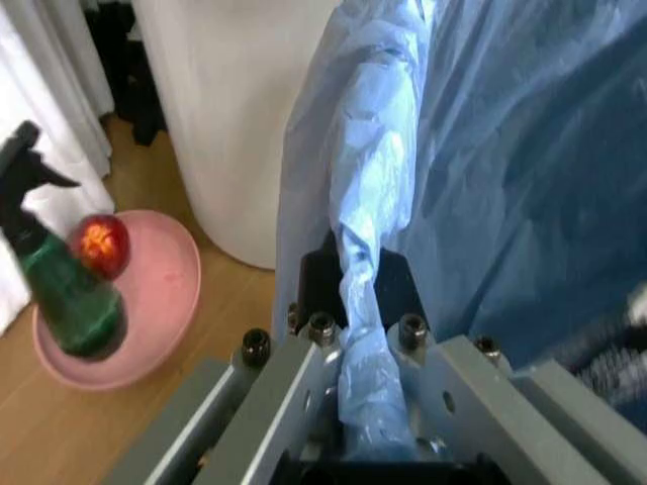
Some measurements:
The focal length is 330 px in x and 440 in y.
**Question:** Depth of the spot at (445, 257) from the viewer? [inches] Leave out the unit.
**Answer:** 9.3

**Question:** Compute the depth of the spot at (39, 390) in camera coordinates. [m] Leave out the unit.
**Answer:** 0.418

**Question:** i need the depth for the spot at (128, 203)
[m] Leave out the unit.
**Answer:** 0.560

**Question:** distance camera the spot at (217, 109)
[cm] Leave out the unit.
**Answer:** 34.9

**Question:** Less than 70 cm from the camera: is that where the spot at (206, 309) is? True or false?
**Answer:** True.

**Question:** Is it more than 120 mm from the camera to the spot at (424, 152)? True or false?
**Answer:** True.

